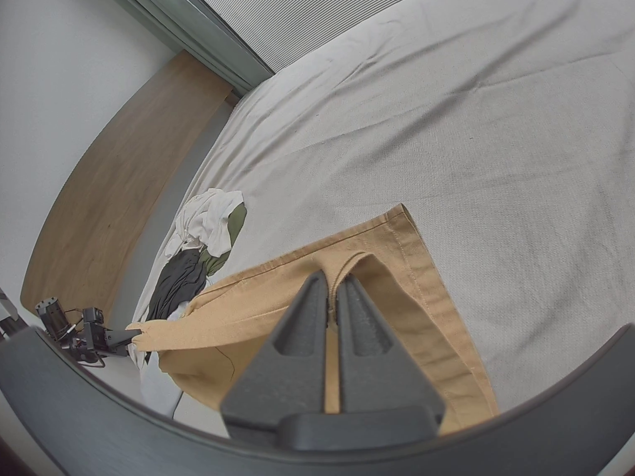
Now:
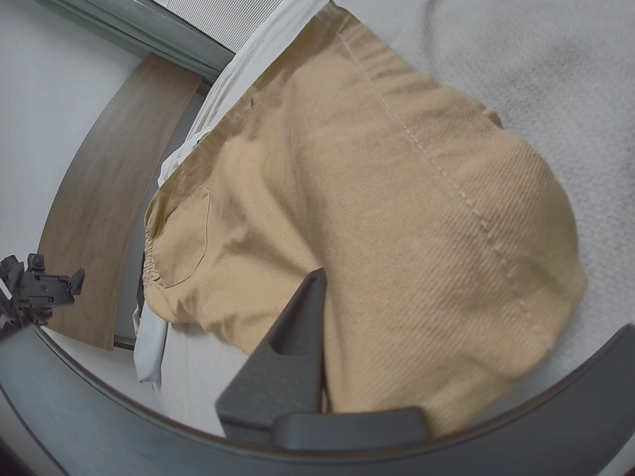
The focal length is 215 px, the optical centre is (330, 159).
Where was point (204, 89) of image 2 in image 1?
[232, 100]
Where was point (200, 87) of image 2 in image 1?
[229, 97]
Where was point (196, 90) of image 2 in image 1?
[224, 99]
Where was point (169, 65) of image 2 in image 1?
[200, 67]
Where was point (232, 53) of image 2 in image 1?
[269, 70]
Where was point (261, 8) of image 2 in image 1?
[309, 33]
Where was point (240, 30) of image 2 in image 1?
[282, 50]
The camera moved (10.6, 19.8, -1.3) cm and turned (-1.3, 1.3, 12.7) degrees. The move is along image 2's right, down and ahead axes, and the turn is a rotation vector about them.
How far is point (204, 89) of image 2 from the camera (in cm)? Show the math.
In image 1: (232, 100)
Lens distortion: too large to triangulate
Depth by eye: about 125.5 cm
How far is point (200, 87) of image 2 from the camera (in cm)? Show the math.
In image 1: (229, 97)
Lens distortion: too large to triangulate
Depth by eye: about 124.4 cm
